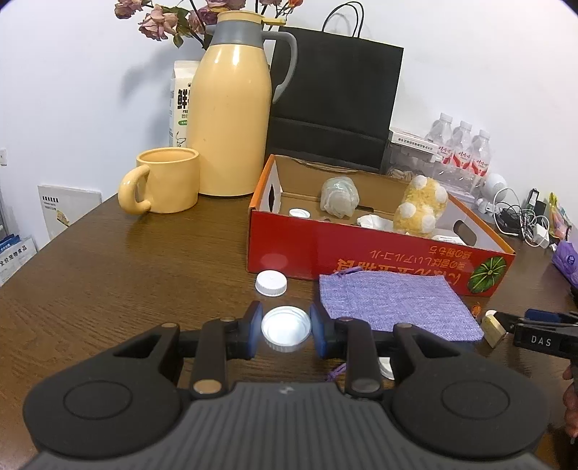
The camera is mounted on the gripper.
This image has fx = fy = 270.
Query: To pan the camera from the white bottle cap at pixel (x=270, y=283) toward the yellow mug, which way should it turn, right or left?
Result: left
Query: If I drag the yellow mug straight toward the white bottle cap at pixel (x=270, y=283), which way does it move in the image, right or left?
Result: right
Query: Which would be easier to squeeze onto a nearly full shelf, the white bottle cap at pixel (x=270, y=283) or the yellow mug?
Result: the white bottle cap
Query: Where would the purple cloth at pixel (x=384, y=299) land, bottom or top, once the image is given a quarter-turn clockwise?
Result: bottom
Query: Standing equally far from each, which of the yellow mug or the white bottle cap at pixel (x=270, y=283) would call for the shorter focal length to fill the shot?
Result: the yellow mug
